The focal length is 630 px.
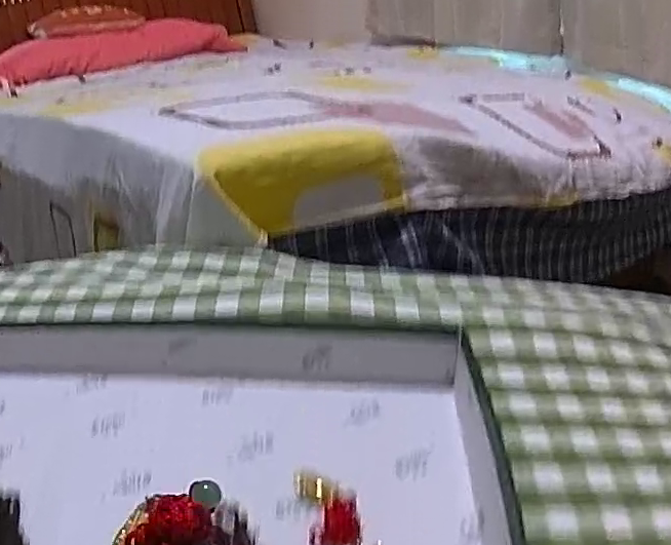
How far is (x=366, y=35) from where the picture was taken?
2274mm

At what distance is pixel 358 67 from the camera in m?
1.384

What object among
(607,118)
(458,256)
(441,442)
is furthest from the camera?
(607,118)

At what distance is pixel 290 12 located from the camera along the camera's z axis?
2.573 metres

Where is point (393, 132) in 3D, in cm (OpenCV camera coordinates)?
(6.7, -14.8, 65.9)

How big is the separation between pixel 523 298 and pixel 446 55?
153.9cm

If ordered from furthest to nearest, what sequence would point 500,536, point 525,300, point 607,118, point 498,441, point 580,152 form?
point 607,118
point 580,152
point 525,300
point 498,441
point 500,536

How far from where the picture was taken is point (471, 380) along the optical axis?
0.955 ft

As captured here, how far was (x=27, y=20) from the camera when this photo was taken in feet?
7.061

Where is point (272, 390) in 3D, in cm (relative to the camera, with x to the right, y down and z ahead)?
(-3.3, 6.1, 32.1)

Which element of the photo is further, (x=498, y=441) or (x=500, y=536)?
(x=498, y=441)

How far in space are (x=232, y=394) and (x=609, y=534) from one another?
19.9cm

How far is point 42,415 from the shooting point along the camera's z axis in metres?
0.292

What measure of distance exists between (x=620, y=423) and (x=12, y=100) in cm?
154.0

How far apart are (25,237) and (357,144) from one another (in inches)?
29.33

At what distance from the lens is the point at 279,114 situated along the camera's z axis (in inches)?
29.06

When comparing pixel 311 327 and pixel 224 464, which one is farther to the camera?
pixel 311 327

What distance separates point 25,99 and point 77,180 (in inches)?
31.94

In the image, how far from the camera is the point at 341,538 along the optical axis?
0.734 feet

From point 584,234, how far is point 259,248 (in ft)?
1.968

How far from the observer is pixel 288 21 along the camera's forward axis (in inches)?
102.61

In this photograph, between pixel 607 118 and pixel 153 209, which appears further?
pixel 607 118

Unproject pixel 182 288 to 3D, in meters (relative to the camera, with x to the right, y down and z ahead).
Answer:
(-0.104, 0.011, 0.421)
